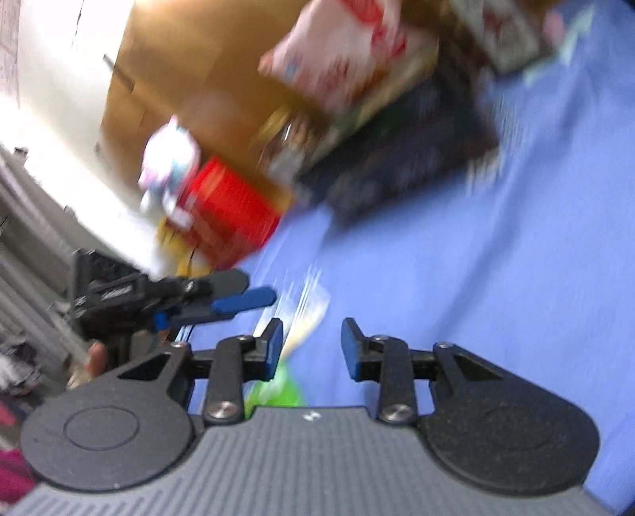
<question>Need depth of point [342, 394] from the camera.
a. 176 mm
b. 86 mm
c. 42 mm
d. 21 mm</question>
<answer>a</answer>
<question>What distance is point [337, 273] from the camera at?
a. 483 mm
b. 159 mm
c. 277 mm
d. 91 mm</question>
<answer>c</answer>
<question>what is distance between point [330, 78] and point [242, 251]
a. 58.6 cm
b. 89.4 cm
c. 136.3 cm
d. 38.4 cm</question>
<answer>d</answer>
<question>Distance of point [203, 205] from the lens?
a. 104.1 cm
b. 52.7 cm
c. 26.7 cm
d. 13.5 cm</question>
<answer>b</answer>
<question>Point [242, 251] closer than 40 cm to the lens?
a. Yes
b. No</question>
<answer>b</answer>
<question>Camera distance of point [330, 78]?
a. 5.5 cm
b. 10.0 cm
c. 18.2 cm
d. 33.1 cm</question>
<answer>d</answer>
